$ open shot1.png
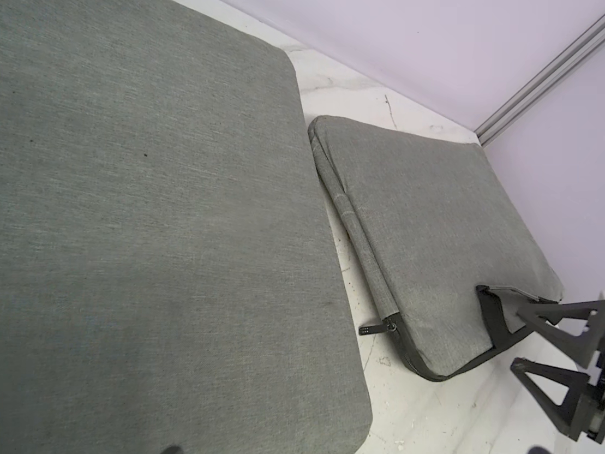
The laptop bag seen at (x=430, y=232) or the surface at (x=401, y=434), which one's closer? The surface at (x=401, y=434) is the nearer one.
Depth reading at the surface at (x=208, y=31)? It's 376 mm away.
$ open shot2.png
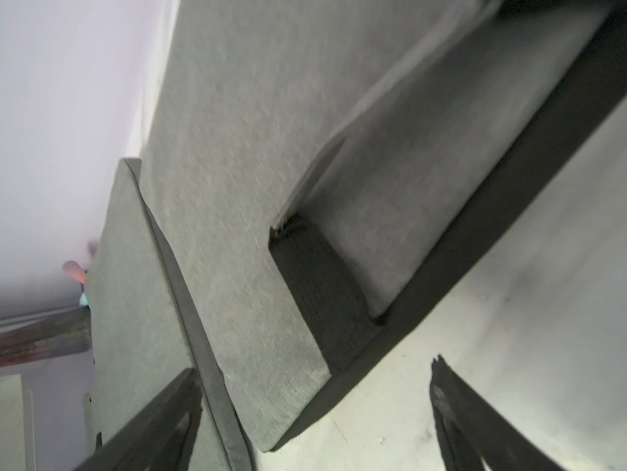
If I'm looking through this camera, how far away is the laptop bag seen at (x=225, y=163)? The camera is 175 mm from the laptop bag seen at (x=225, y=163).
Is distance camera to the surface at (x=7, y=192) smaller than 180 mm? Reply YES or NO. NO
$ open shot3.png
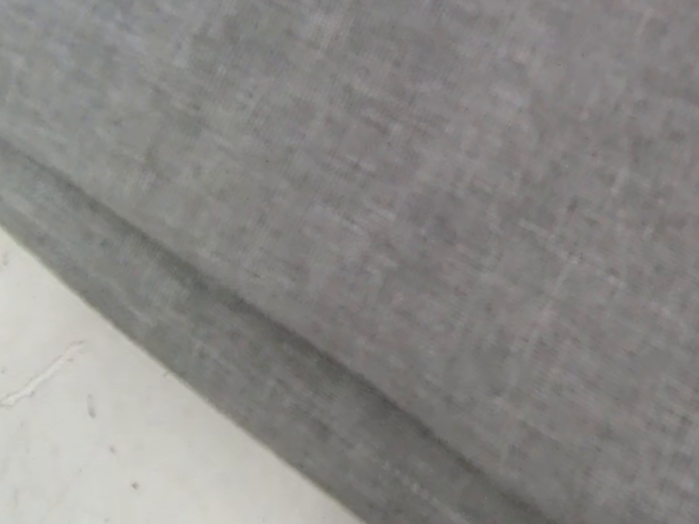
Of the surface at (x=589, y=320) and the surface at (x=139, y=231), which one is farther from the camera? The surface at (x=139, y=231) is further away.
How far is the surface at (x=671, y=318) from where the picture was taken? I'd say 65 mm.
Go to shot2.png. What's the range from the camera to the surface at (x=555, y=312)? The camera is 105 mm from the surface at (x=555, y=312).
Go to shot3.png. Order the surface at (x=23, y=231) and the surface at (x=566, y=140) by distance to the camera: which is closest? The surface at (x=566, y=140) is closest.
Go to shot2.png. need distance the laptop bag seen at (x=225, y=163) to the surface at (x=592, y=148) It's about 179 mm.
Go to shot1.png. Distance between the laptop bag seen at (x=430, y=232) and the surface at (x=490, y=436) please Looks like 226 mm.
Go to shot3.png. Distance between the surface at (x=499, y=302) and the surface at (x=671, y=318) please About 19 mm apart.
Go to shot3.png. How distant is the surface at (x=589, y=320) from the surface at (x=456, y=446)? 22 mm
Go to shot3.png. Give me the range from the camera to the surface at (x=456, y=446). Around 81 mm.
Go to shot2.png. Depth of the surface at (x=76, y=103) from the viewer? It's about 398 mm away.
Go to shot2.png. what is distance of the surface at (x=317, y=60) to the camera Maybe 118 mm.
